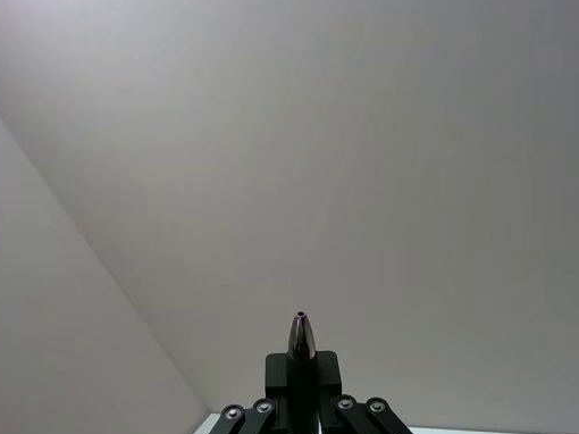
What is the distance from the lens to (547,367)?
0.445 metres

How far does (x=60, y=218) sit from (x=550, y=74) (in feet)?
2.783

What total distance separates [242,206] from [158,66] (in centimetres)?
19.8

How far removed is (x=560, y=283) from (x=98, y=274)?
2.651ft

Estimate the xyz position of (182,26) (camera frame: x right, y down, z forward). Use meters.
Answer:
(-0.118, -0.209, 0.497)

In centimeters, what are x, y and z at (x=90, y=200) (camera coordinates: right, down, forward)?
(-35.9, -2.9, 80.5)

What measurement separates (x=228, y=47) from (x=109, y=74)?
0.222m

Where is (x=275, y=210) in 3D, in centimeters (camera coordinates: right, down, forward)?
(-1.7, -0.7, 55.4)

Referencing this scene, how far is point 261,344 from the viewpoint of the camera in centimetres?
72.0

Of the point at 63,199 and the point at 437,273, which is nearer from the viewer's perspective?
the point at 437,273

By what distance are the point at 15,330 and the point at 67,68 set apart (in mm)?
457

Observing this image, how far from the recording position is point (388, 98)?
0.406 metres

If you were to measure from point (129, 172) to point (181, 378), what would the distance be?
1.669ft

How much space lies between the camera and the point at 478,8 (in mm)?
333

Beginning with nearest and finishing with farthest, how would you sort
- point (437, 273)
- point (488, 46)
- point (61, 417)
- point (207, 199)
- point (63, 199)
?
point (488, 46), point (437, 273), point (207, 199), point (61, 417), point (63, 199)

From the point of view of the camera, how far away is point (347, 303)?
56.2 centimetres

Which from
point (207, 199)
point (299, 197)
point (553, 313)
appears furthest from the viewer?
point (207, 199)

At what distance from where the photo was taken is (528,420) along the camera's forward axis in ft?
1.610

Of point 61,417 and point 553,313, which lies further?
point 61,417

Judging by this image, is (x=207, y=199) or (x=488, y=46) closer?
(x=488, y=46)

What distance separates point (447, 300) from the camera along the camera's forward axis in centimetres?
47.6

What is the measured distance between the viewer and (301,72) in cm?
44.2

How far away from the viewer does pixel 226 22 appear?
462 millimetres
